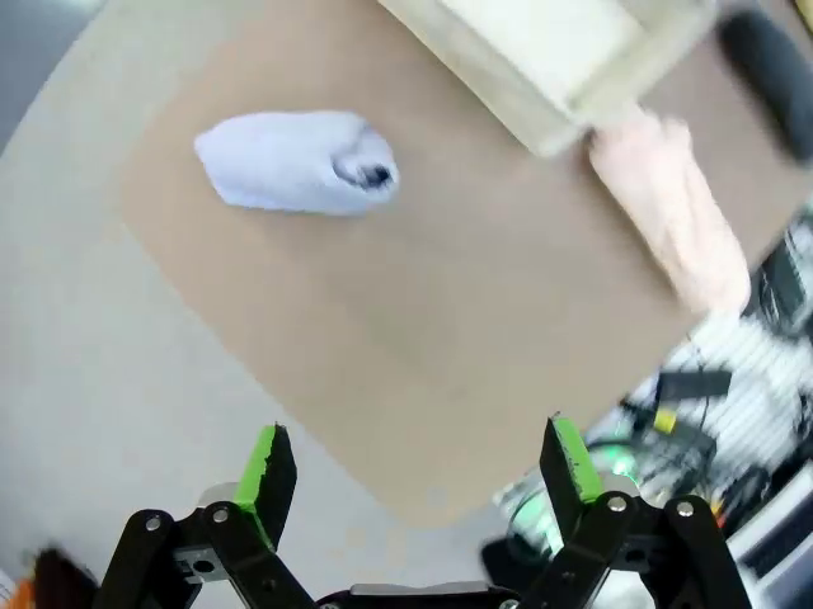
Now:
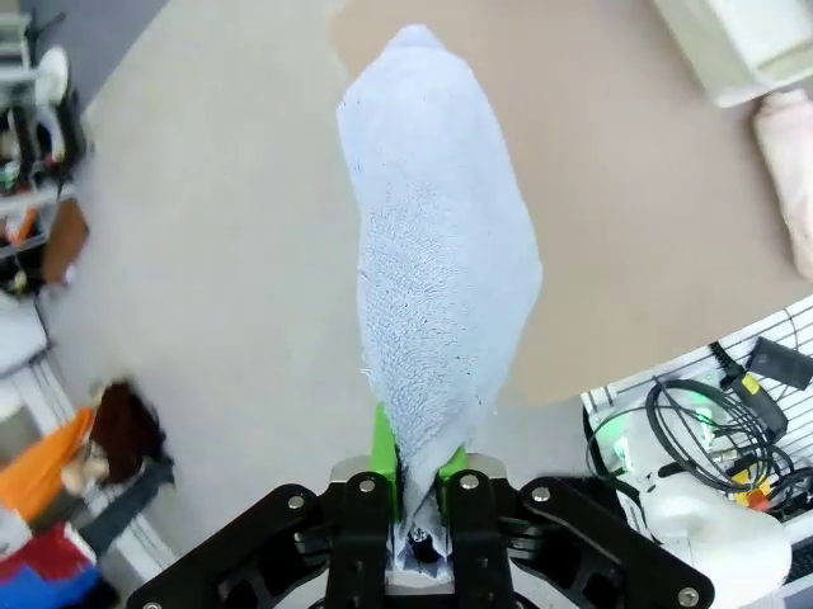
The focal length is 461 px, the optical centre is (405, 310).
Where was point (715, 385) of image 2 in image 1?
[626, 434]
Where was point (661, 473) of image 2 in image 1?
hidden
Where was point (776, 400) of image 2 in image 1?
[700, 421]
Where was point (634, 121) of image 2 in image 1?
[450, 204]
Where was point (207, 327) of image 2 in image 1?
[112, 483]
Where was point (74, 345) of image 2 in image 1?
out of view
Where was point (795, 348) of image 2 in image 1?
[700, 369]
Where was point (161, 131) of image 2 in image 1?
[19, 289]
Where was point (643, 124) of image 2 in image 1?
[461, 205]
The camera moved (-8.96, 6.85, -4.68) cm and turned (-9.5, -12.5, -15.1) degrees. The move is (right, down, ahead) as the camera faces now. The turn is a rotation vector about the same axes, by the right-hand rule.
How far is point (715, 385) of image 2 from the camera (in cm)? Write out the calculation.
Same point in image 1: (626, 434)
Lens distortion: too large to triangulate
Estimated depth ≈ 64.1 cm
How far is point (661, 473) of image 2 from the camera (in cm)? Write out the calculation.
Same point in image 1: hidden, so can't triangulate
Estimated depth ≈ 53.8 cm
